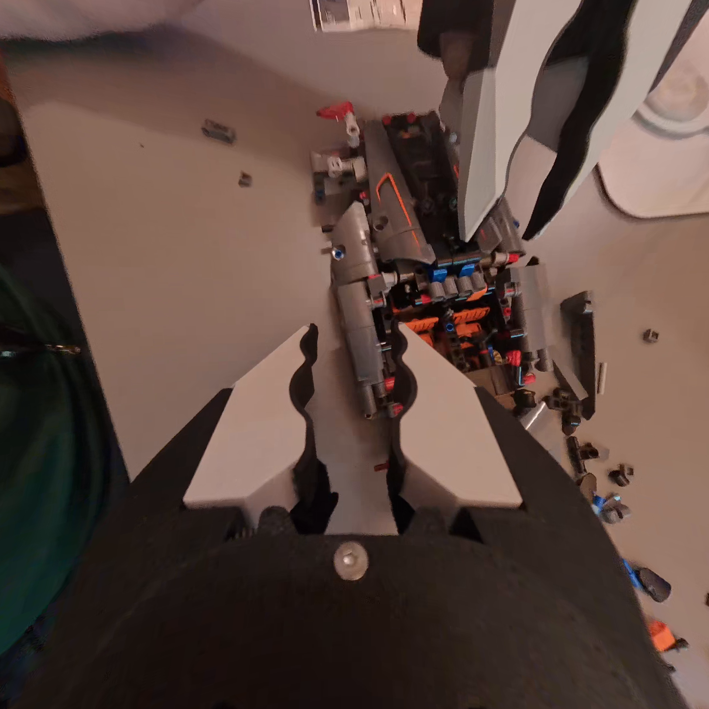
Between point (53, 288) and point (556, 307), what's closest to the camera? point (556, 307)
Estimate the distance between the camera and point (638, 16). 107 mm
What's the range from the camera to point (41, 629)? 223 mm
please estimate depth for point (19, 322) 199 mm
From where the camera stands, is point (626, 535) or point (499, 186) closer? point (499, 186)
What's the length of the vector from point (53, 288) to point (41, 629)? 267 mm
what is distance between point (556, 307) and point (638, 16) 153 mm
What's the straight distance from point (626, 535) over to point (499, 186)? 236 mm
